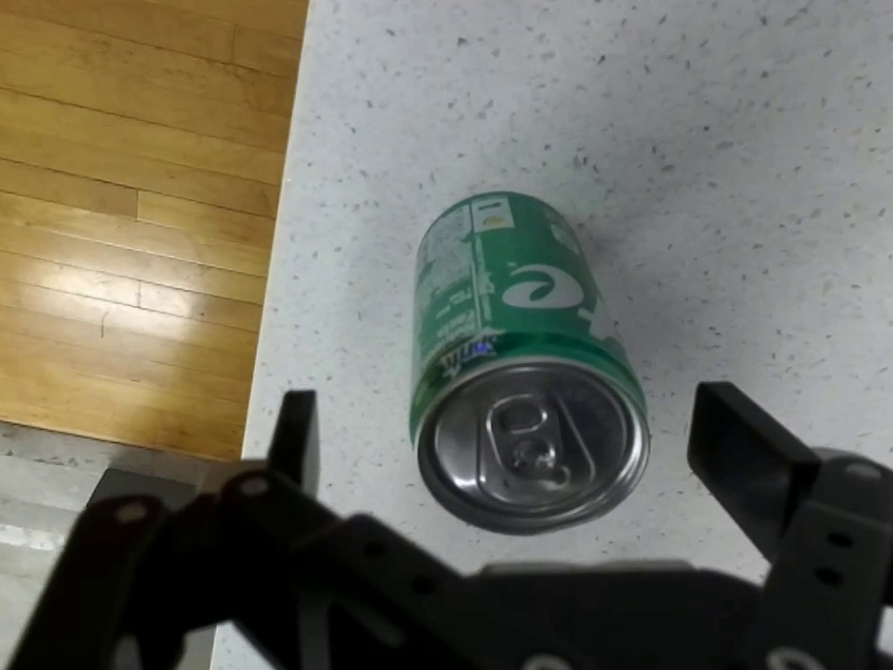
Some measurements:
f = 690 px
width of the green can (mm)? Answer in JSON.
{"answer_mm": 50}
